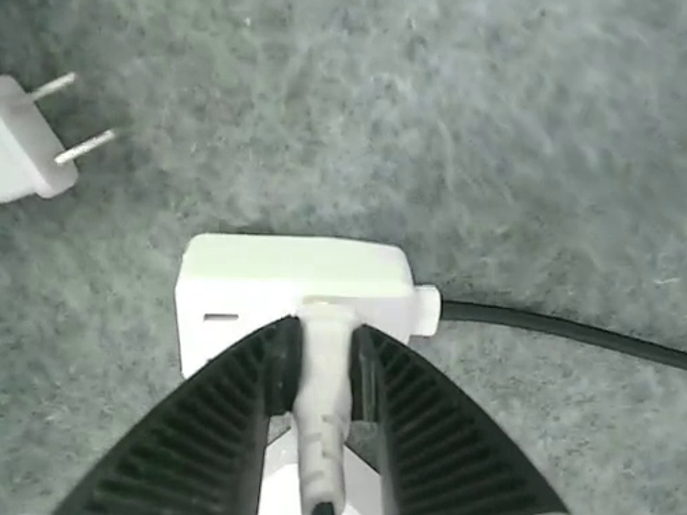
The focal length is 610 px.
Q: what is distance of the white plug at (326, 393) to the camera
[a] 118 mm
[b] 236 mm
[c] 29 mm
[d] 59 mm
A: a
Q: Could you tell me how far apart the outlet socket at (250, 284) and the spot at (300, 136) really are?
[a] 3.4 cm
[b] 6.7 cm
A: a
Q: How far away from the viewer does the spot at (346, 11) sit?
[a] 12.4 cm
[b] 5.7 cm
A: a
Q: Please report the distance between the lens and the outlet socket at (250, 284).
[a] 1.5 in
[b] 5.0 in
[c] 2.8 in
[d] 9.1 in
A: b
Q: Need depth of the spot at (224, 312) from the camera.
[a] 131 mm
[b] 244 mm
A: a
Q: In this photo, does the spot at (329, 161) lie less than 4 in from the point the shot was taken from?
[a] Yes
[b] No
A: b
